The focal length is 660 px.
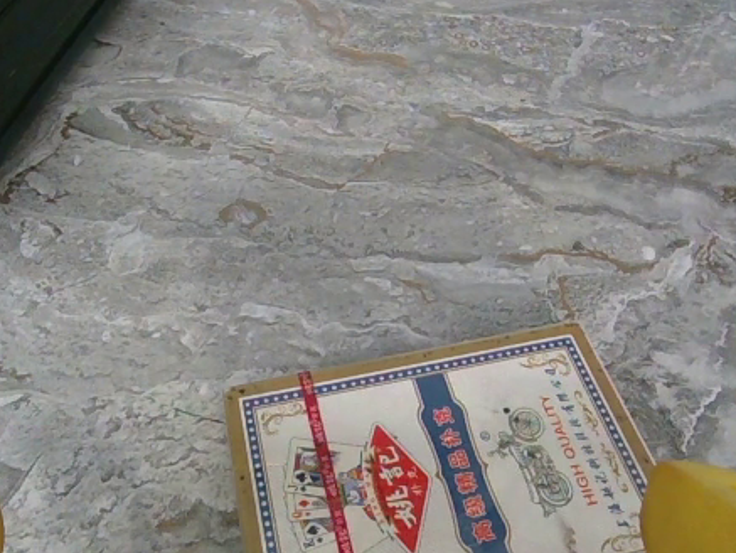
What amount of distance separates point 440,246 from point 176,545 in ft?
0.357

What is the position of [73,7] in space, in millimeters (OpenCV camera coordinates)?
(-101, -92, 214)

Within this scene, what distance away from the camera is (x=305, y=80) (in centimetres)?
24.2

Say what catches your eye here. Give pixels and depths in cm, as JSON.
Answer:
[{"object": "card box", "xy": [448, 477], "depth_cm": 14.1}]

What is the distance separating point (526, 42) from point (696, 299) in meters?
0.125

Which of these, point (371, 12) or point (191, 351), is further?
point (371, 12)

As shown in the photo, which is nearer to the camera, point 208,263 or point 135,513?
point 135,513

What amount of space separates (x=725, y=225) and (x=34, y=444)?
210 mm

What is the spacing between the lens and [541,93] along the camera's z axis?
0.808 ft

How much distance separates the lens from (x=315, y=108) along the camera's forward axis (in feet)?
0.763

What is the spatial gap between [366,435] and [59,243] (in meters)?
0.111

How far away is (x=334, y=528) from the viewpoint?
13.2 cm

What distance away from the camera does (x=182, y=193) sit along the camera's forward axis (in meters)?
0.205

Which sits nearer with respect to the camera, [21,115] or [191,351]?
[191,351]

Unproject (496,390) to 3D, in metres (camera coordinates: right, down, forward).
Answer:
(0.029, 0.026, 0.154)

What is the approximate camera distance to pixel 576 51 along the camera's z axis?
10.36 inches

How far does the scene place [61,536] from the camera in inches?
5.66

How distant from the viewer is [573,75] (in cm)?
25.4
